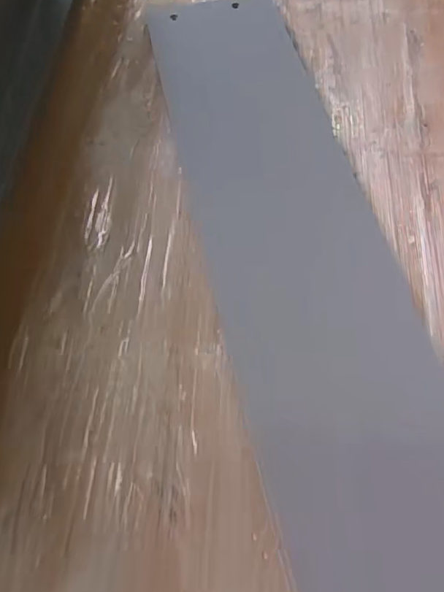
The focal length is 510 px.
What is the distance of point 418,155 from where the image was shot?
1.361ft

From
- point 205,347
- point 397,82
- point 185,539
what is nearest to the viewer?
point 185,539

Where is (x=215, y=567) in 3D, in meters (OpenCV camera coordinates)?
(-0.003, 0.156, 0.333)

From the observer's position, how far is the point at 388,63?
454 mm

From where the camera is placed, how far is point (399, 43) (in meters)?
0.47

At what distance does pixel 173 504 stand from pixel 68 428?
0.09 meters

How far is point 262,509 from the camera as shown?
34.0cm

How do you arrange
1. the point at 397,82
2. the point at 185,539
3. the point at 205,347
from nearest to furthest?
the point at 185,539 → the point at 205,347 → the point at 397,82

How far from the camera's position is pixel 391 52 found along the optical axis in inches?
18.16

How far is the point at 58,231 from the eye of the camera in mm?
412

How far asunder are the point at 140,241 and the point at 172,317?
0.217 ft

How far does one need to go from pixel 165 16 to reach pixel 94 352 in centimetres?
33.8

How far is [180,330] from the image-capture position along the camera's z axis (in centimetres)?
37.5

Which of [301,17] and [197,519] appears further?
[301,17]

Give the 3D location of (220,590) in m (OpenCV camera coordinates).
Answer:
(0.000, 0.166, 0.330)

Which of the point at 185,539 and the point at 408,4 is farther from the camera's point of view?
the point at 408,4

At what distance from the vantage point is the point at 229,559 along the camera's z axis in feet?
1.09

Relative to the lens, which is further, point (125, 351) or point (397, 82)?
point (397, 82)

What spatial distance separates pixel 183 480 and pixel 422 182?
0.29 meters

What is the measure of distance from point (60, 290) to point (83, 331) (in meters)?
0.04

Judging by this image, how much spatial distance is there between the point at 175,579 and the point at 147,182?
0.28 m

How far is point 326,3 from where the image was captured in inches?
19.06

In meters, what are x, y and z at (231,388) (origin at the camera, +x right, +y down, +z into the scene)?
(0.007, 0.060, 0.365)
